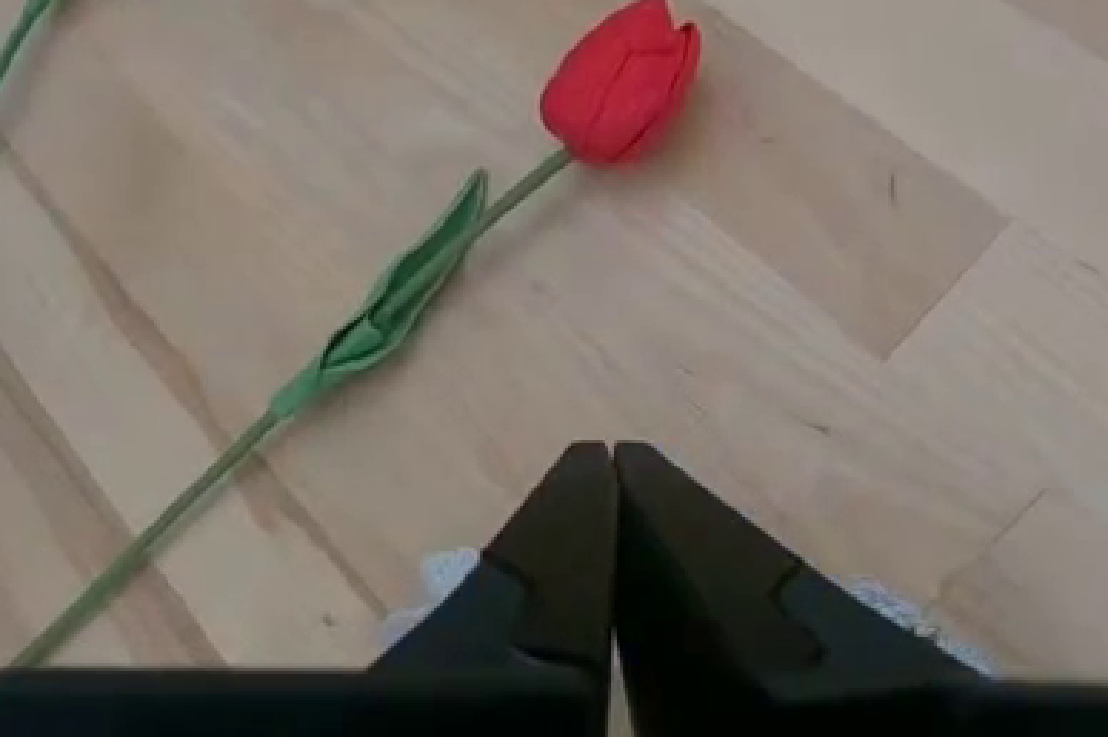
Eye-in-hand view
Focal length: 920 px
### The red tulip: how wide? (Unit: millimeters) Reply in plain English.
I'd estimate 45 mm.

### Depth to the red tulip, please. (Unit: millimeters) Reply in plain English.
The depth is 237 mm.

